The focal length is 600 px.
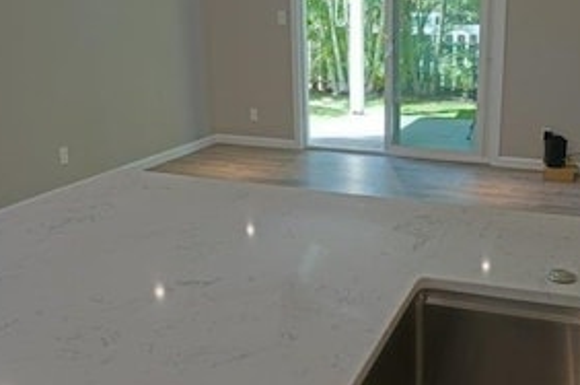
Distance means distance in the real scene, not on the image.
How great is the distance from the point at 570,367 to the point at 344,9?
16.8ft

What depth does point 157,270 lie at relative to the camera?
3.84 ft

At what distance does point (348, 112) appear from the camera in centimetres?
608

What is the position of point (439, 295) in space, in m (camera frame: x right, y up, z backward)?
(0.26, -0.18, -1.03)

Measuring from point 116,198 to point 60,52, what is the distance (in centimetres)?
334

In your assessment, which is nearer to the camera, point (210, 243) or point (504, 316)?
point (504, 316)

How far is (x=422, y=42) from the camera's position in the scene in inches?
205

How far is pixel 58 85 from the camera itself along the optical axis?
459 centimetres

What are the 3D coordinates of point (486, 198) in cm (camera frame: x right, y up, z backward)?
(146, -5, -429)

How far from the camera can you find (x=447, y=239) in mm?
1195

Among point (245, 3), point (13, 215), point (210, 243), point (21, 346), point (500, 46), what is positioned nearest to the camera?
point (21, 346)

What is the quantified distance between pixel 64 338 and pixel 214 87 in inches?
211

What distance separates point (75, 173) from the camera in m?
4.82

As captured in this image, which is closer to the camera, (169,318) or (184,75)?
(169,318)

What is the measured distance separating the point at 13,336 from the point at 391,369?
55cm

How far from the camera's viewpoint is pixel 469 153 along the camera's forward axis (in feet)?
17.2

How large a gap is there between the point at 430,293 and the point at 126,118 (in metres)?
4.51

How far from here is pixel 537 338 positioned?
968mm

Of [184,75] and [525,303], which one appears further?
[184,75]

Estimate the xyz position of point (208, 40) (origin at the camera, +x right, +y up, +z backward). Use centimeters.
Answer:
(-73, 147, -605)

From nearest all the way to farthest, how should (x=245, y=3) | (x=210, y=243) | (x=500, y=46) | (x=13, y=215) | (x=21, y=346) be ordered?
(x=21, y=346) → (x=210, y=243) → (x=13, y=215) → (x=500, y=46) → (x=245, y=3)

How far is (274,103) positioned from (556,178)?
272 centimetres

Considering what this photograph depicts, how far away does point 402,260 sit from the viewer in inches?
44.0
